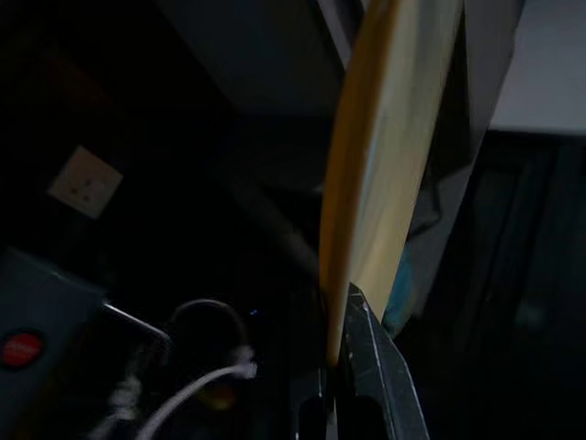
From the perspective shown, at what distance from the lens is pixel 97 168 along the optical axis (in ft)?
1.883

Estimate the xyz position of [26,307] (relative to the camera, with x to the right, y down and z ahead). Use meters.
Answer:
(-0.285, 0.093, 0.401)

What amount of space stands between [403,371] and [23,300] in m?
0.453

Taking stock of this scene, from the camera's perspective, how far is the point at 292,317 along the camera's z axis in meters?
0.082

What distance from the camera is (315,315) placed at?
81 mm

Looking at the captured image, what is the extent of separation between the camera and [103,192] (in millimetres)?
579

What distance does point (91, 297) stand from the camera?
45.9cm

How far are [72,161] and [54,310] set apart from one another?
9.02 inches

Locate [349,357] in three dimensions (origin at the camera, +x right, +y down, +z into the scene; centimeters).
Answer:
(1.1, 2.6, 7.2)

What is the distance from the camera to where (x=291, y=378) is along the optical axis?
6.9cm

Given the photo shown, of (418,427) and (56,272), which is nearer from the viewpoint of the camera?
(418,427)

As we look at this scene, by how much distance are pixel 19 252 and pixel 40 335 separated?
0.096 metres

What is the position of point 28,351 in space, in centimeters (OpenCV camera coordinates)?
(-28.7, 14.2, 40.7)

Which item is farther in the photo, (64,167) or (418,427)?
(64,167)

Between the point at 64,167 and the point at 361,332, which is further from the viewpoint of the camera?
the point at 64,167

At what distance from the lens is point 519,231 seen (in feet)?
3.378

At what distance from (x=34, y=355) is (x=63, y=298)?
0.217 ft

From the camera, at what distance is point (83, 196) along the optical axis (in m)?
0.555

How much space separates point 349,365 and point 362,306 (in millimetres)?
16

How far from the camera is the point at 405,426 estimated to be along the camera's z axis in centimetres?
6.4
